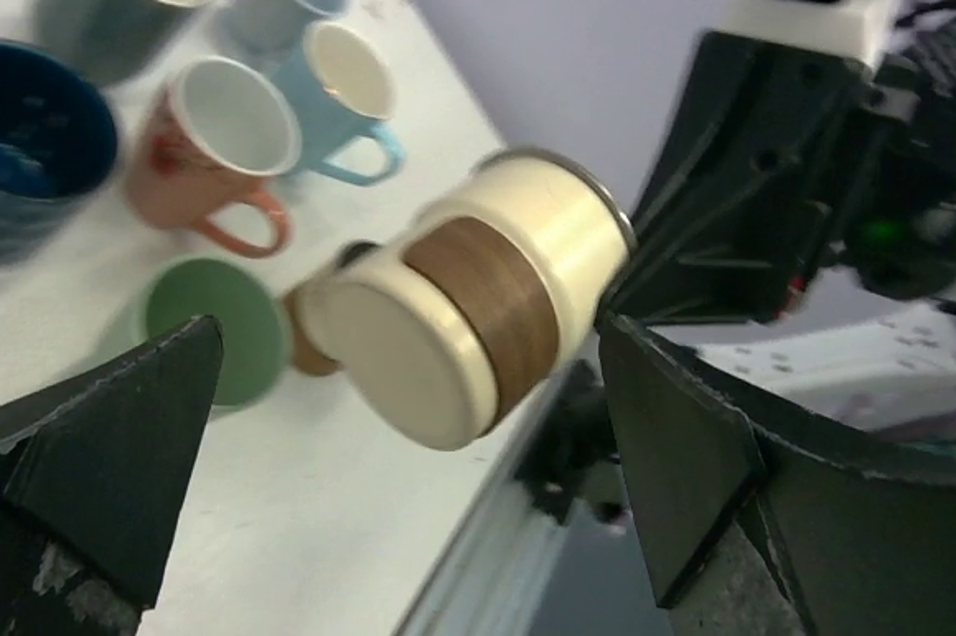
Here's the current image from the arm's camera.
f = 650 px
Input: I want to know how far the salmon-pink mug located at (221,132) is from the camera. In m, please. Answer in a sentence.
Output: In this image, the depth of the salmon-pink mug located at (221,132) is roughly 0.41 m.
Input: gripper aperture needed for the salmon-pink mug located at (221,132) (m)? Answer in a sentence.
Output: To fit around the salmon-pink mug located at (221,132), the fingers should spread 0.08 m.
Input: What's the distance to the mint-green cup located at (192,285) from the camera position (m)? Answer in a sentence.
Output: The mint-green cup located at (192,285) lies at roughly 0.33 m from the camera.
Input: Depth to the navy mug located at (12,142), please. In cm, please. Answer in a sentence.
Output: The distance from the camera to the navy mug located at (12,142) is 36 cm.
